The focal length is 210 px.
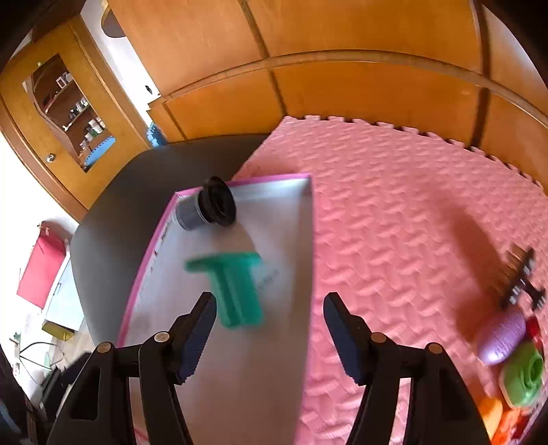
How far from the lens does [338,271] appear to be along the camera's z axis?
7.10 inches

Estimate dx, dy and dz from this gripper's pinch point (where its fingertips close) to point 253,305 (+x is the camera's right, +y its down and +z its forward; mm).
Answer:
(-15, 21, 43)

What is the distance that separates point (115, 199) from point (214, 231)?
0.534 meters

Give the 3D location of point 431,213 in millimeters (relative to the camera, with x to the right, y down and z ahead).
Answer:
(175, -28, 179)

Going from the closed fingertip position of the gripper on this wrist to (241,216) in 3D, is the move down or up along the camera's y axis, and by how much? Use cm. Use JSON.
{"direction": "up", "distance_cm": 6.2}

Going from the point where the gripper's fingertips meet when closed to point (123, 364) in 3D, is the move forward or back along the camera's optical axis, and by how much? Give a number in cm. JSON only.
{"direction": "back", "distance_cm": 7.1}

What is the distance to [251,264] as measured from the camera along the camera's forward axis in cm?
19.9

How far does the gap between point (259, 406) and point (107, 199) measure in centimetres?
78.0

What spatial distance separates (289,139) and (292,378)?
327 mm

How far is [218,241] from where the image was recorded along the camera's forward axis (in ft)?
0.762

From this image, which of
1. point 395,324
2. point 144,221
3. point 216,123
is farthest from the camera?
point 216,123

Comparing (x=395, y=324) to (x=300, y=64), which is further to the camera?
(x=300, y=64)

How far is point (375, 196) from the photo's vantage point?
0.692ft

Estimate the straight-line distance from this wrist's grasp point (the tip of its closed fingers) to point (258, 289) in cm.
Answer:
6.1

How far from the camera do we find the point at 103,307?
280 mm

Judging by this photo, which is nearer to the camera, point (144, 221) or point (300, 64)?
point (300, 64)

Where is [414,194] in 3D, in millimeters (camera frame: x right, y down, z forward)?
(166, -51, 198)

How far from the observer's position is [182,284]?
21.4 cm

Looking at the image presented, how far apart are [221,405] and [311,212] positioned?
0.207 m

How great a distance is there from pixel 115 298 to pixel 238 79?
480 mm

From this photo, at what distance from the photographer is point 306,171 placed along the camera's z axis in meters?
0.262

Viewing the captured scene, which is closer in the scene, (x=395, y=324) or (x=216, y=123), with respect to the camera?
(x=395, y=324)

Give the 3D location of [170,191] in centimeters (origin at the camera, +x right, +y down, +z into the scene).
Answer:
(-21.3, -10.1, 40.8)

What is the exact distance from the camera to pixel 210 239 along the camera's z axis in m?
0.237

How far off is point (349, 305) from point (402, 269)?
0.060 m

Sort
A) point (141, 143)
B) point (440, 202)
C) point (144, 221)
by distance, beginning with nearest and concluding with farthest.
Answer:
1. point (440, 202)
2. point (144, 221)
3. point (141, 143)

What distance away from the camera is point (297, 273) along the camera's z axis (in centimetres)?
18.6
